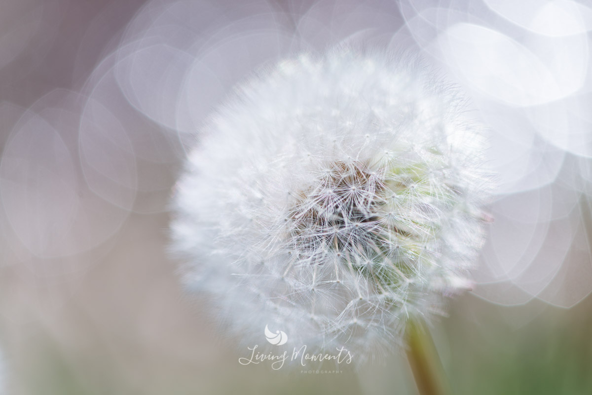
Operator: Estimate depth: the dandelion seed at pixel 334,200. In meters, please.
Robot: It's 0.070 meters away.
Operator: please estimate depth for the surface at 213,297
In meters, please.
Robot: 0.075 meters, roughly.
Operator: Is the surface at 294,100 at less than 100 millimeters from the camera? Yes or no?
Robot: Yes
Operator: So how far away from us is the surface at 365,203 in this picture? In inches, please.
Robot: 2.7 inches, roughly.
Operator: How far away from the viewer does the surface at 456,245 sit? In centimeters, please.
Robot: About 6.8 centimeters from the camera.
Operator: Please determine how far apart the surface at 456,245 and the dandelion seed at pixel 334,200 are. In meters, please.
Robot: Estimated: 0.017 meters.
